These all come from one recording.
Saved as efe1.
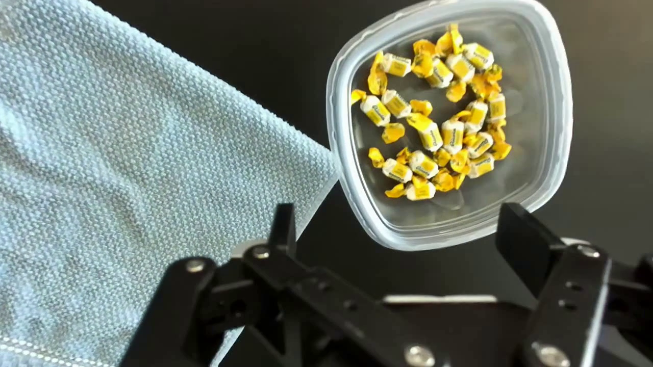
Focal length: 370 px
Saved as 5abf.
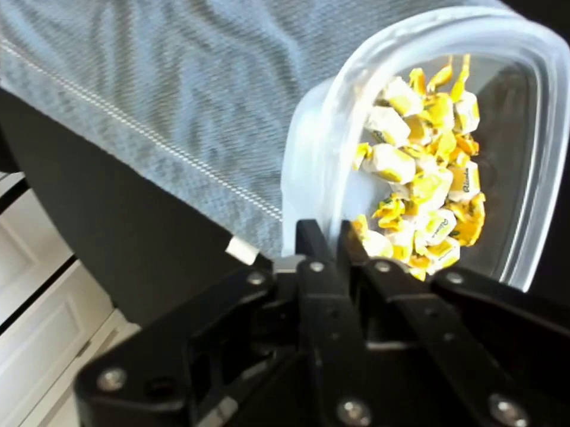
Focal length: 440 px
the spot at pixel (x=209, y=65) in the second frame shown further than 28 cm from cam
yep
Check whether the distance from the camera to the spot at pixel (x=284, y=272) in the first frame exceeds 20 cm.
nope
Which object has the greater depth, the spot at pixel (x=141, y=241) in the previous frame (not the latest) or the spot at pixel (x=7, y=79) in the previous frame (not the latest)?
the spot at pixel (x=141, y=241) in the previous frame (not the latest)
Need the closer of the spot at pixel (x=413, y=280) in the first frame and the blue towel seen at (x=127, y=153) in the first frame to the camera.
the blue towel seen at (x=127, y=153) in the first frame
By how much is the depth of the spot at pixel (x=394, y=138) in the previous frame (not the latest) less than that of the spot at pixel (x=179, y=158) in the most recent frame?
15.6 cm
